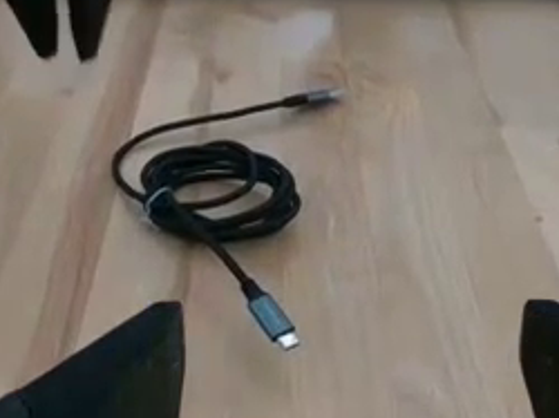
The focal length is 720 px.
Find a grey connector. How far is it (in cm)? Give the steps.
Location: (264, 309)
Edge pixels: (257, 298), (292, 347)
Size in the image = sqrt((292 - 257)^2 + (347 - 298)^2) = 60 px
Real size ≈ 2.5 cm
Distance from the camera = focal length * real size / size in the image = 720 * 2.5 / 60 = 30.0 cm
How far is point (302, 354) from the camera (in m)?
0.317
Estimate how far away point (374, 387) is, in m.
0.305
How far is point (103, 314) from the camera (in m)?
0.331
